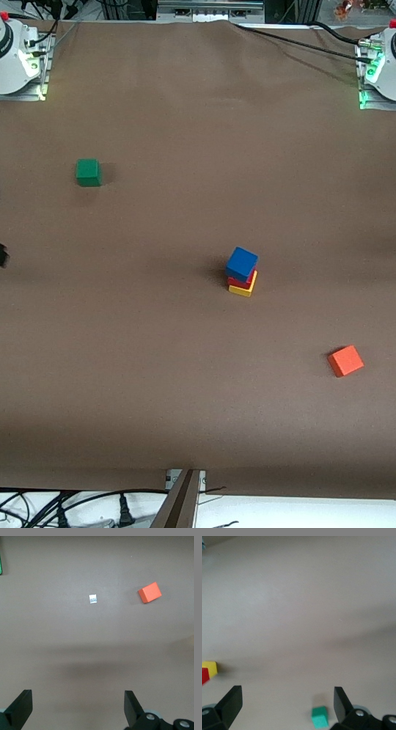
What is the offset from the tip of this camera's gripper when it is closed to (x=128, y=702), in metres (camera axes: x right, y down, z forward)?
(0.046, -0.006, -0.031)

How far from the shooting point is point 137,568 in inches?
21.87

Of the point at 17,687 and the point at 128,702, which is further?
the point at 17,687

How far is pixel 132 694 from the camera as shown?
5.42 inches

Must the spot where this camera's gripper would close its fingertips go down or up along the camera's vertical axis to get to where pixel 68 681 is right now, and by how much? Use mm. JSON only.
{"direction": "down", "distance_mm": 124}

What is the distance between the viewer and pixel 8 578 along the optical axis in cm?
54.4

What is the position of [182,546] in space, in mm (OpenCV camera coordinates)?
(293, -297, 552)

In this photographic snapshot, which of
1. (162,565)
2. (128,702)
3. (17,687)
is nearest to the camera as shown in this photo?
(128,702)

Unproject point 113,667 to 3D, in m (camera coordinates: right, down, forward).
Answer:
(0.063, 0.132, 0.595)

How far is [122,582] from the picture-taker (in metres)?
0.560

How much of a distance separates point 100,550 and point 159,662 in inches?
18.04

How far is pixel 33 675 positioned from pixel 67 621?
0.248 m

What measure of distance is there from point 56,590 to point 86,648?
9.40 inches

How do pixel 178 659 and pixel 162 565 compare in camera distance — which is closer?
pixel 162 565

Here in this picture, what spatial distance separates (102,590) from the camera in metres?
0.561

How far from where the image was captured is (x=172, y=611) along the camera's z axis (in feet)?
1.894

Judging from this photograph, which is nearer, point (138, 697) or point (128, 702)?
point (128, 702)

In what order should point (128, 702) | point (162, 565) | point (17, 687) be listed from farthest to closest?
point (17, 687)
point (162, 565)
point (128, 702)

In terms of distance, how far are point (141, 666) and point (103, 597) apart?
0.293m

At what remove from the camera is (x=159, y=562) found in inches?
21.88

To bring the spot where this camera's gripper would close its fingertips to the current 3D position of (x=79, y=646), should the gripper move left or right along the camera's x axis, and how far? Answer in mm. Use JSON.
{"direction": "left", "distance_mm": 47}

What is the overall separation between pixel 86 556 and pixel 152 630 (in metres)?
0.352

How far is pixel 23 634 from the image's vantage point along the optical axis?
570mm

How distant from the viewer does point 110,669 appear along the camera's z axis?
1.955ft

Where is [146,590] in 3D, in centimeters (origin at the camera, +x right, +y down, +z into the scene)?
(16.4, -14.3, 53.0)

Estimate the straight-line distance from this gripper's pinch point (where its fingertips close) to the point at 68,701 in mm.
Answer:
496

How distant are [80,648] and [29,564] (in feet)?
1.163
